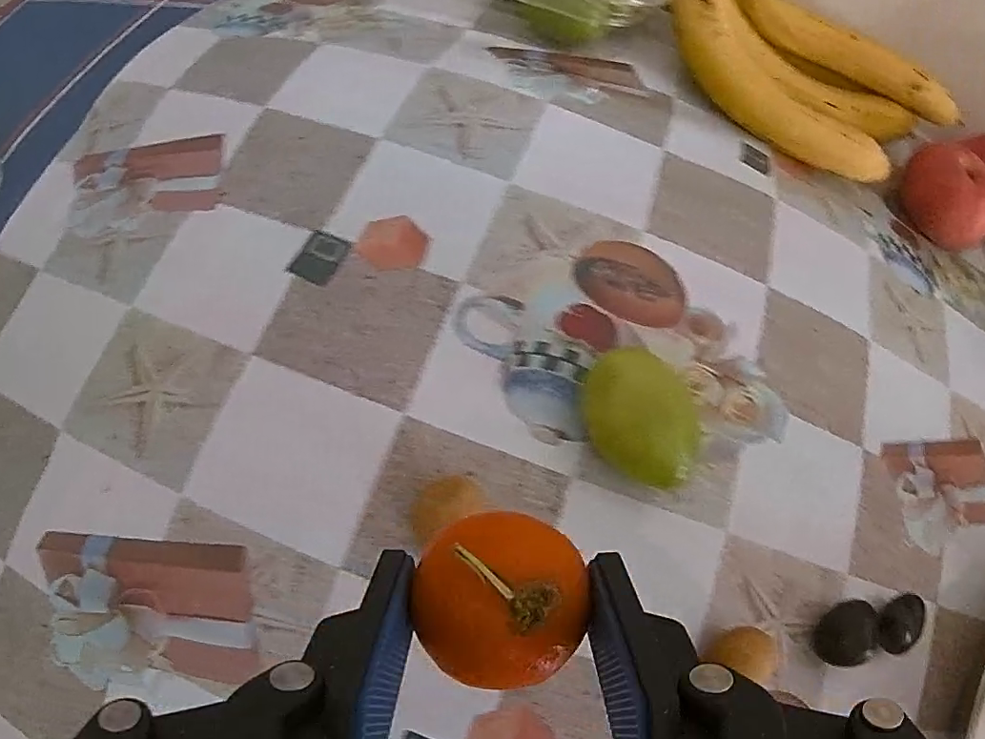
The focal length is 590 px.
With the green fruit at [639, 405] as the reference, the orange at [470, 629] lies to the left in the picture.
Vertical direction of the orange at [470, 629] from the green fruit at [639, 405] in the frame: down
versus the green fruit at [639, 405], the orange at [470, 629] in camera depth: closer
